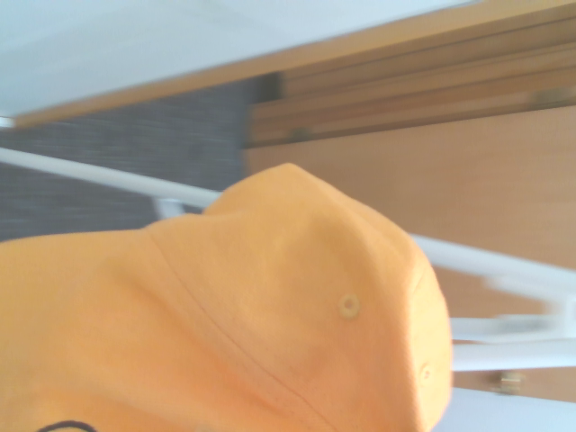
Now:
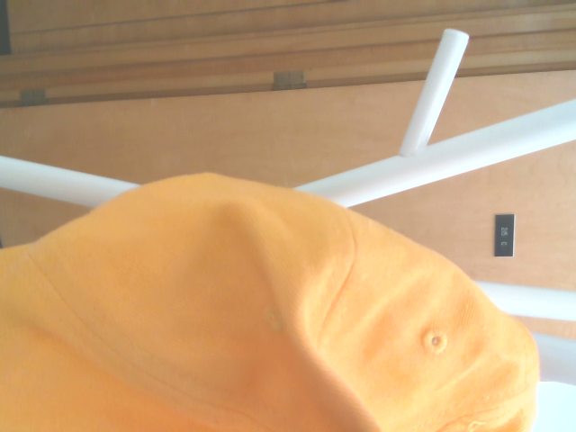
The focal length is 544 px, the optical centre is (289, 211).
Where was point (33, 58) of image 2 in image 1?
[299, 100]
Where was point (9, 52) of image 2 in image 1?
[279, 97]
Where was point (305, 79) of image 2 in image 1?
[566, 97]
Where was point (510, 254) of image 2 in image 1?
out of view
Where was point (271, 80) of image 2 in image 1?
[528, 100]
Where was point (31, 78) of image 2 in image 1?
[297, 118]
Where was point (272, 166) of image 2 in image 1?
[529, 186]
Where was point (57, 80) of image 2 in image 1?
[319, 118]
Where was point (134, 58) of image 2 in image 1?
[387, 92]
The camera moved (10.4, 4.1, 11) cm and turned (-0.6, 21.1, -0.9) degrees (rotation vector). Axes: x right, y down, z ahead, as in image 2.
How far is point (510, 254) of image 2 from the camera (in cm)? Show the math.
Match in image 1: out of view, so can't triangulate
Estimated depth ≈ 131.7 cm
